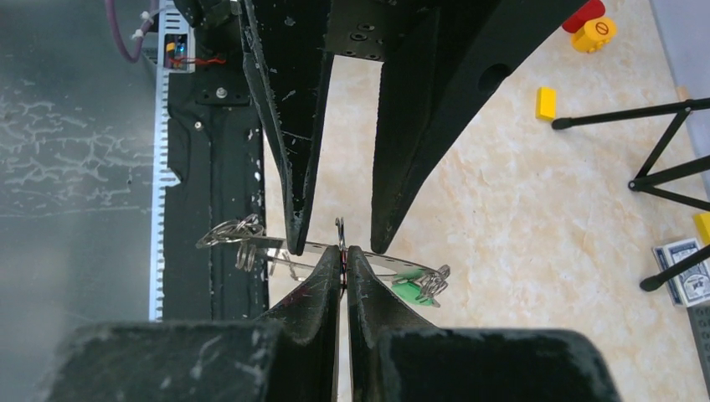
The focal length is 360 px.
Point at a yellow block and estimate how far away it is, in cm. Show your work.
Position in the image: (546, 92)
Edge pixels: (545, 87), (545, 120)
Size in the image = 120 - 87 = 33 px
Physical size ~ 5.3 cm
Distance = focal length * physical size / size in the image = 360 * 5.3 / 33 = 57.8 cm
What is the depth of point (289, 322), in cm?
7.4
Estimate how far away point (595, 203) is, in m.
0.546
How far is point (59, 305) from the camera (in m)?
0.392
